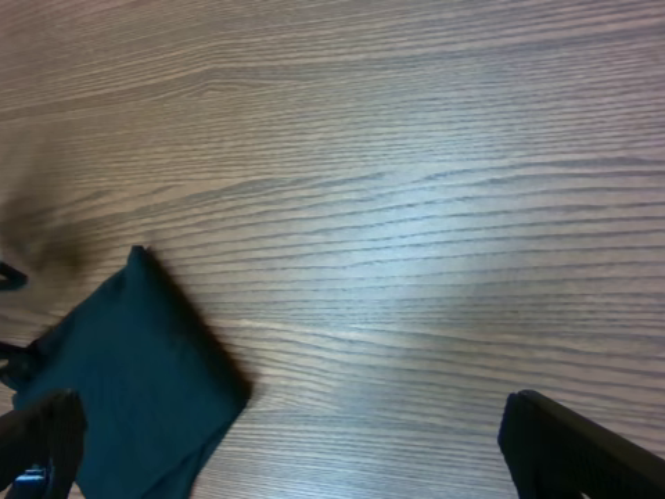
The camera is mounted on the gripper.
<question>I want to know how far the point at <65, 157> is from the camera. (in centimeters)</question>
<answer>42.9 centimeters</answer>
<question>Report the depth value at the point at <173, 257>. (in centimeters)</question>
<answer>39.9 centimeters</answer>
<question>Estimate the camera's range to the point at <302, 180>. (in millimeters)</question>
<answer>370 millimeters</answer>
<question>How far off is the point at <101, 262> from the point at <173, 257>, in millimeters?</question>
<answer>82 millimeters</answer>
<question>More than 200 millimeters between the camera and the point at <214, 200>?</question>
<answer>Yes</answer>
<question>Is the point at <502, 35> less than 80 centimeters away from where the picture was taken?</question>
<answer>Yes</answer>
